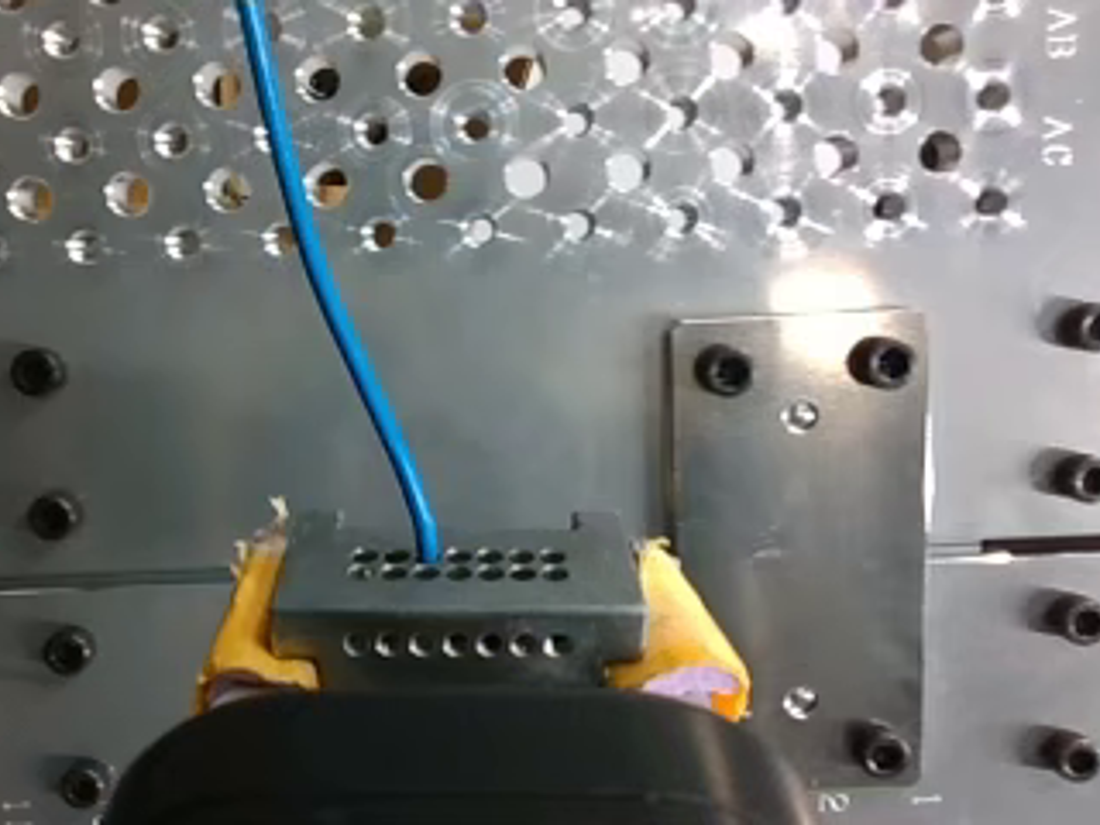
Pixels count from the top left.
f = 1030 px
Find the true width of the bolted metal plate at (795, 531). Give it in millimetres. 50 millimetres.
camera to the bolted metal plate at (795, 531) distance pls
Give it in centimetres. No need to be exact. 21 centimetres.
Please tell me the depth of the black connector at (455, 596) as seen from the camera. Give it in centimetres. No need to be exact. 11 centimetres.
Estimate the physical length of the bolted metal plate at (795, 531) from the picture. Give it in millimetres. 93 millimetres.
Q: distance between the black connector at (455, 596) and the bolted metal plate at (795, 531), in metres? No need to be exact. 0.12 metres.
